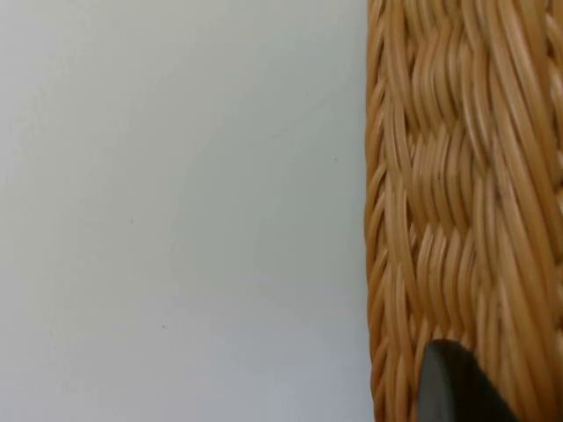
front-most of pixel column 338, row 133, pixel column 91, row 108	Pixel column 91, row 108.
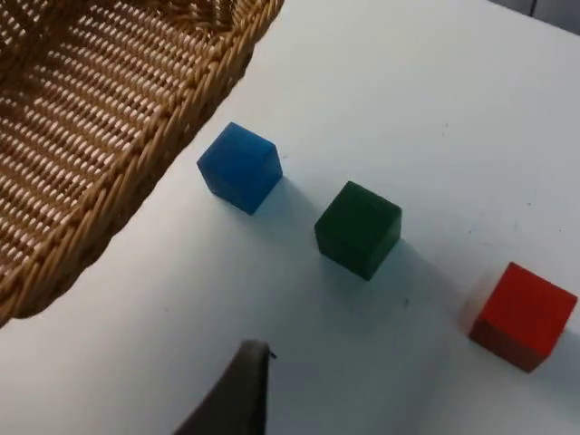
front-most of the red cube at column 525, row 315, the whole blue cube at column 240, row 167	The red cube.
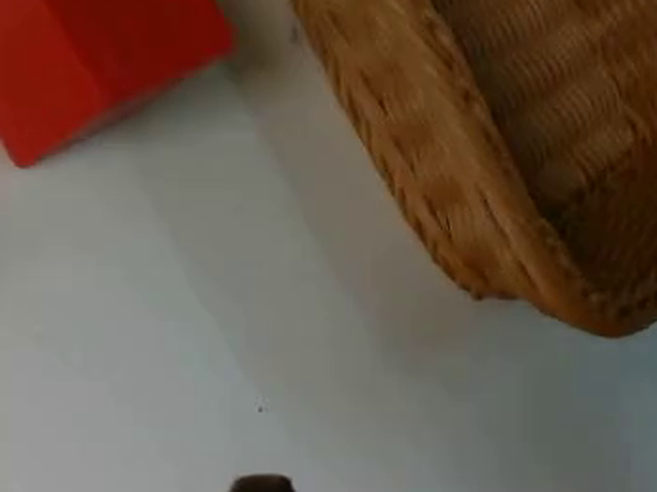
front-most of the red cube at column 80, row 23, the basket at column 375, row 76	The red cube.
